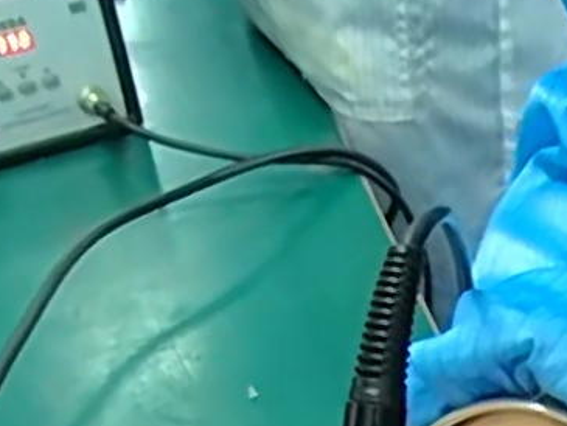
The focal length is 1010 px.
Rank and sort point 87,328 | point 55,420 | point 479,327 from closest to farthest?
point 479,327
point 55,420
point 87,328

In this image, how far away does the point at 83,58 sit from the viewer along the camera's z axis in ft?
2.13

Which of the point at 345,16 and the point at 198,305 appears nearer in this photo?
the point at 198,305

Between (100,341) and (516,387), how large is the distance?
244 mm

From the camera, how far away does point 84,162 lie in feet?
2.16

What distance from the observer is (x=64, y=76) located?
645 millimetres

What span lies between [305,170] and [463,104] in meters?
0.11

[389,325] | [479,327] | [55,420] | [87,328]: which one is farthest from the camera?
[87,328]

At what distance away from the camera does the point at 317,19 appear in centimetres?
60.2

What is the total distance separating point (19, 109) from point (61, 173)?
0.05 m

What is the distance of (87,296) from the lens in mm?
479

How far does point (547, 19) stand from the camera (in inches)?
23.19

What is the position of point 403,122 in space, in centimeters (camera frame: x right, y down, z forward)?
(7.2, -5.4, 61.0)

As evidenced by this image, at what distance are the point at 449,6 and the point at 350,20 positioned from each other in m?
0.06

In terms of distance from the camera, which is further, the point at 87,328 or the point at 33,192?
the point at 33,192

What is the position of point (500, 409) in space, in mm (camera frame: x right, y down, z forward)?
(60, 54, 277)

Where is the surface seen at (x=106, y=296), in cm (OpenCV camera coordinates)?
(-8.6, 4.0, 48.4)

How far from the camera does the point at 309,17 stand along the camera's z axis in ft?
1.99

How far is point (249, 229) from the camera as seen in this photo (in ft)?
1.77

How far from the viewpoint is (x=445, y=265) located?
0.65 meters

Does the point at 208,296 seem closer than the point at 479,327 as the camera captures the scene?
No

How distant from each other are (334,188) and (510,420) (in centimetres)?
30.8

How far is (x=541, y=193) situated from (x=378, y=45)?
21.8 centimetres
